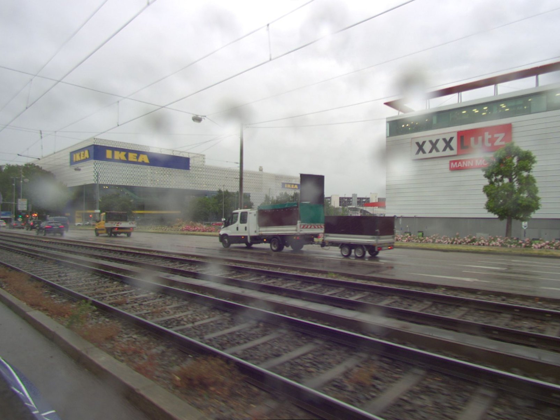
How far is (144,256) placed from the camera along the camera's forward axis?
49.9 ft

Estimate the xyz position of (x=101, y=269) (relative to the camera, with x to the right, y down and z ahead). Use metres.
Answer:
(-5.27, 1.71, 10.62)

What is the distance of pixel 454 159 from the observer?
213 feet

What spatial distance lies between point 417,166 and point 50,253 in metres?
67.3

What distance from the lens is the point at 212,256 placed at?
45.9 ft

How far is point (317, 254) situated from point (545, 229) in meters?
56.9

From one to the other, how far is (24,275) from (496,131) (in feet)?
226

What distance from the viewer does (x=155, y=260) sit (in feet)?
45.2

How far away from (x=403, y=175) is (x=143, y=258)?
66.6 metres

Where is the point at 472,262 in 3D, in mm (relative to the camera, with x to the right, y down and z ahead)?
(6989, 1849, 12331)

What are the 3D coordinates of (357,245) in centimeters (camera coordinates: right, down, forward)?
(334, 148, 1492)

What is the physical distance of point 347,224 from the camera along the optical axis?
1494 cm

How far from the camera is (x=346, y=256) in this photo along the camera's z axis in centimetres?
1491

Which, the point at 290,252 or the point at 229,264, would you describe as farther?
the point at 290,252

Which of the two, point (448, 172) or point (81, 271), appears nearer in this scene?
point (81, 271)

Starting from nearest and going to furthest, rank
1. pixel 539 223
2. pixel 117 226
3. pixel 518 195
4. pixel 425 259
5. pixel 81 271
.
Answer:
pixel 81 271
pixel 425 259
pixel 518 195
pixel 117 226
pixel 539 223

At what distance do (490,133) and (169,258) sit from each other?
6425 centimetres

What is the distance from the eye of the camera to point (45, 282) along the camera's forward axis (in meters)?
8.80

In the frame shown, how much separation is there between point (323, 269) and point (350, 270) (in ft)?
8.36

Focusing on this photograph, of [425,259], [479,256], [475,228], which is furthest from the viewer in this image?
[475,228]

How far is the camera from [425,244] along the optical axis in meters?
20.8

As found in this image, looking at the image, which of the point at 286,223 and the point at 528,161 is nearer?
the point at 286,223

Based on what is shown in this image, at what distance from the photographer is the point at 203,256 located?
14387 mm
